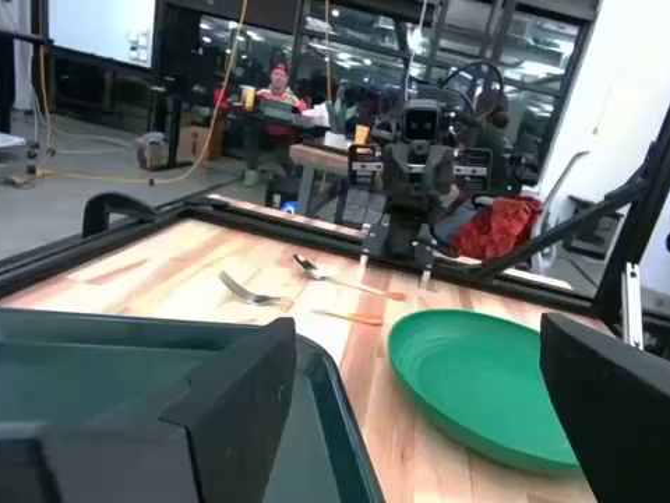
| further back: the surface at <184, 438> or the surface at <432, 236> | the surface at <432, 236> |
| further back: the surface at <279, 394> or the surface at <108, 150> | the surface at <108, 150> |
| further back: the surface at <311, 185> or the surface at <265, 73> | the surface at <265, 73> |
